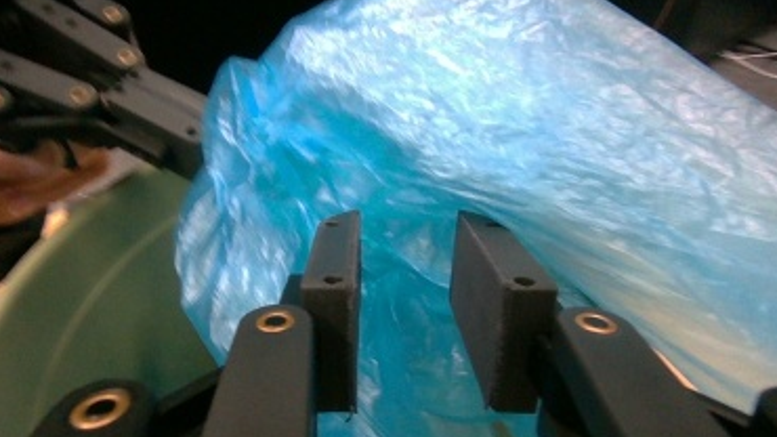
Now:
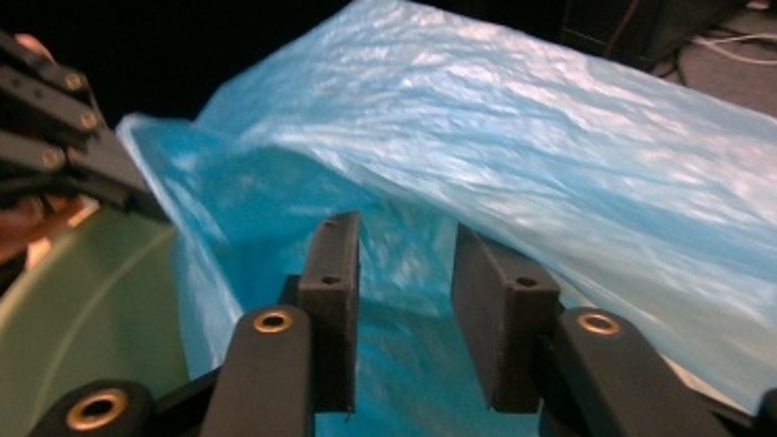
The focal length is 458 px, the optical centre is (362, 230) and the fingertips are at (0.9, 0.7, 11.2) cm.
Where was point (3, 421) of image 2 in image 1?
[2, 415]
